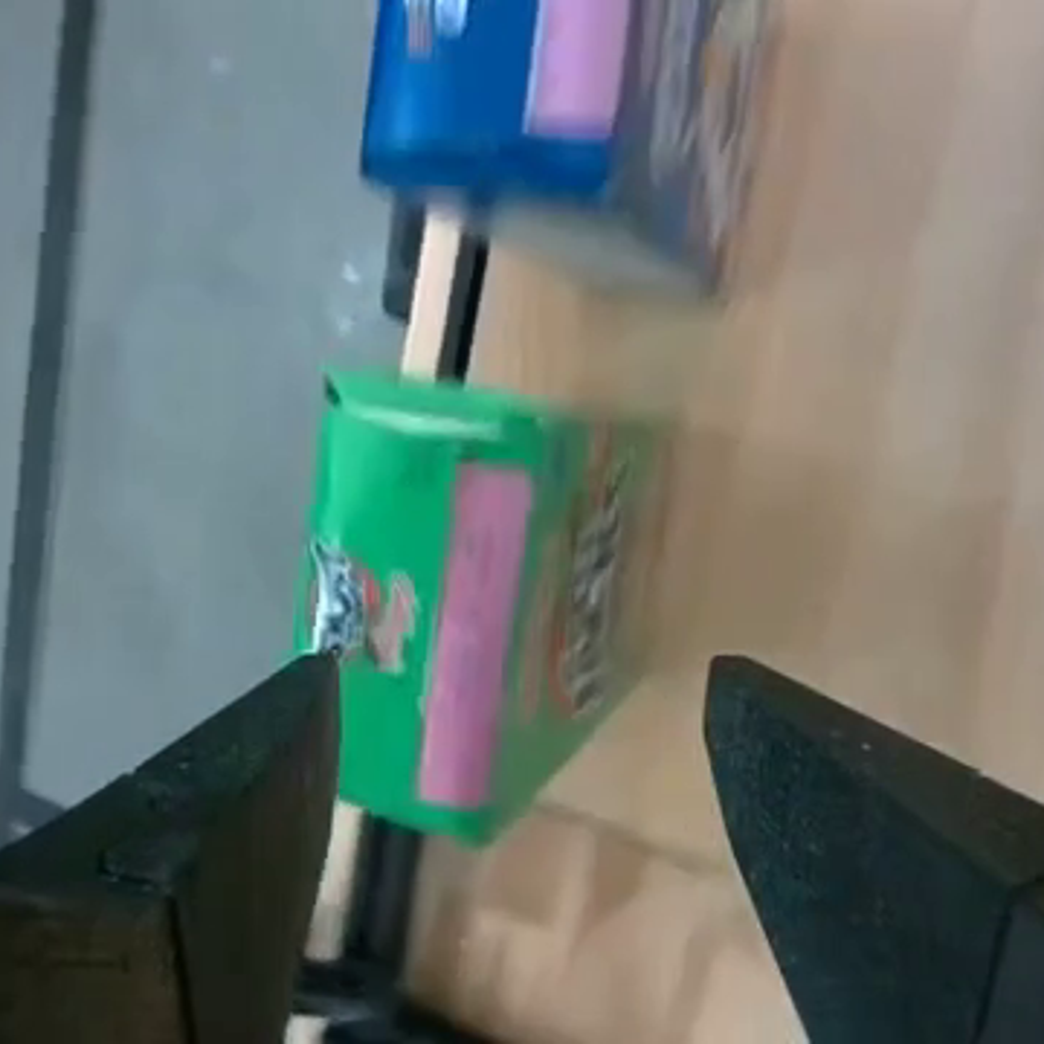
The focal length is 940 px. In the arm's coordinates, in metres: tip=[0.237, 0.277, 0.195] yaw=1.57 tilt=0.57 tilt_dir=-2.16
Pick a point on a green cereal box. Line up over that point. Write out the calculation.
Green cereal box: pixel (477, 622)
Going straight down, the gripper lands at: (760, 582)
Error right in the image: about -0.021 m
Error up in the image: about 0.004 m
Image right, in the arm's axes = (cos(yaw), sin(yaw)) = (cos(1.57), sin(1.57)) = (0.001, 1.000)
Image up, in the arm's axes = (-sin(yaw), cos(yaw)) = (-1.000, 0.001)
Move = error right * image right + error up * image up = -0.021 * (0.001, 1.000) + 0.004 * (-1.000, 0.001) = (-0.004, -0.021) m
New position = tip + move = (0.237, 0.277) + (-0.004, -0.021) = (0.233, 0.256) m
Length of the move = sqrt((-0.004)^2 + (-0.021)^2) = 0.021 m
Lined up before the move (within 0.02 m)? 0.021 >= 0.02, so no
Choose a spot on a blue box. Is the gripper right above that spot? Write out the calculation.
Blue box: pixel (564, 91)
Going straight down, the gripper lands at: (760, 582)
Error right in the image: about -0.005 m
Error up in the image: about 0.080 m
Image right, in the arm's axes = (cos(yaw), sin(yaw)) = (cos(1.57), sin(1.57)) = (0.001, 1.000)
Image up, in the arm's axes = (-sin(yaw), cos(yaw)) = (-1.000, 0.001)
Move = error right * image right + error up * image up = -0.005 * (0.001, 1.000) + 0.080 * (-1.000, 0.001) = (-0.080, -0.005) m
New position = tip + move = (0.237, 0.277) + (-0.080, -0.005) = (0.157, 0.272) m
Length of the move = sqrt((-0.080)^2 + (-0.005)^2) = 0.080 m
Lined up (within 0.02 m)? 0.080 >= 0.02, so no
